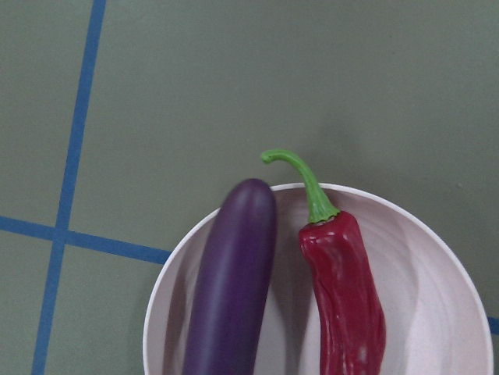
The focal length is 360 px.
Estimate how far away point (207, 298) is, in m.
0.196
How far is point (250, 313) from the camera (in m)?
0.197
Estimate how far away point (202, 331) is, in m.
0.195
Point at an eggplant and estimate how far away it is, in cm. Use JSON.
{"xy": [232, 281], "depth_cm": 19.4}
